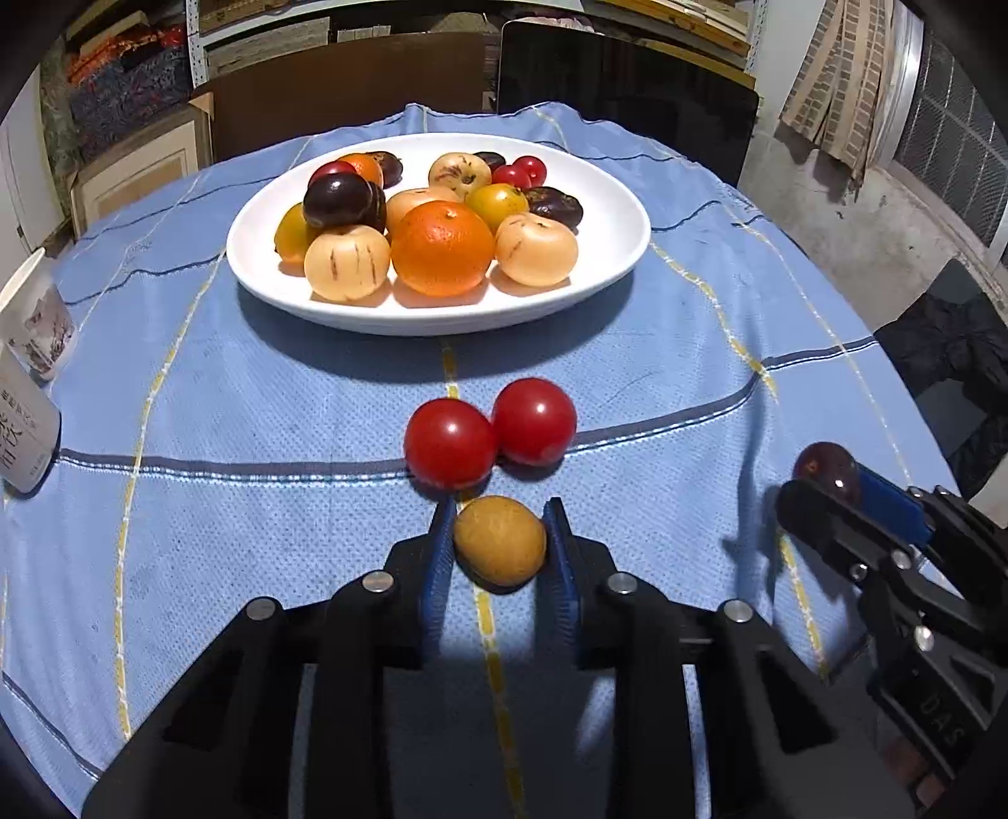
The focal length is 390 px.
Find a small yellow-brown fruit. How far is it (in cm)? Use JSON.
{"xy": [499, 540], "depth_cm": 10.4}
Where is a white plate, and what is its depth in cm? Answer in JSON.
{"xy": [605, 278], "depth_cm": 15.2}
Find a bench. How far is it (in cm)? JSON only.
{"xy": [189, 536], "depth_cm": 11.0}
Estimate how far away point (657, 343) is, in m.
0.188
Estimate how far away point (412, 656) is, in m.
0.063
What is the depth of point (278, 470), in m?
0.131
